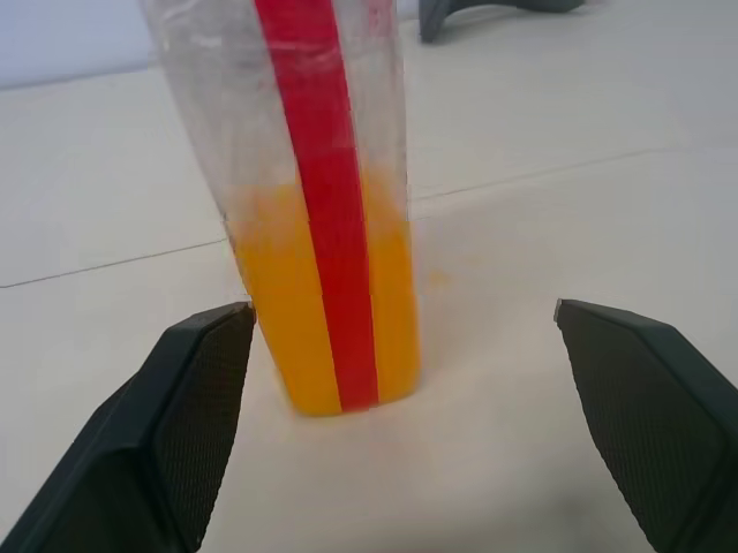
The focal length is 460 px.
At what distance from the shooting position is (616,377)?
7.9 cm

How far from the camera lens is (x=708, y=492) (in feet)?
0.196

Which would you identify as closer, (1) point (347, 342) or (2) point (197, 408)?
(2) point (197, 408)

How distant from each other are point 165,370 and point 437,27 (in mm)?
396

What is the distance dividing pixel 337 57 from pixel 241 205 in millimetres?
36

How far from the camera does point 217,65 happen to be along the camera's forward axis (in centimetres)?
7.7

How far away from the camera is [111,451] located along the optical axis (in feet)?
0.185

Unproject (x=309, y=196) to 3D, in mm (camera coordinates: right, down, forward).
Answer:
(-12, -17, 95)

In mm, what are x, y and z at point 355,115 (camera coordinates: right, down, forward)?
(-2, -31, 86)

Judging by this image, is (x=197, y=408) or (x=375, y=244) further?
(x=375, y=244)

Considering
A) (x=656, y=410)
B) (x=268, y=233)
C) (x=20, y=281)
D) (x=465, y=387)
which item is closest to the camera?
(x=656, y=410)

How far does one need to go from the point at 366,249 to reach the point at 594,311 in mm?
49

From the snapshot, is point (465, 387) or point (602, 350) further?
point (465, 387)

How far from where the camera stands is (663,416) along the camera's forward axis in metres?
0.067

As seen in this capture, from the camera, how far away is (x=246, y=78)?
7.8 centimetres

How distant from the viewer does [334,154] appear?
0.088 m

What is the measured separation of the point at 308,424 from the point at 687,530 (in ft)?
0.308

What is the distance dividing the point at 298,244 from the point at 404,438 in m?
0.065

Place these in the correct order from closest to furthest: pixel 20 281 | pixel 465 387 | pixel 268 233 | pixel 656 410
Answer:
pixel 656 410 < pixel 268 233 < pixel 465 387 < pixel 20 281

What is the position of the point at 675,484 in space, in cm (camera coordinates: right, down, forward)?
(4.4, 3.0, 6.5)

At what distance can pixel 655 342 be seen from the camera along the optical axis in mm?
71

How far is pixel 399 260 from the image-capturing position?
0.356ft

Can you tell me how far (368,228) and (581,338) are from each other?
0.163 feet
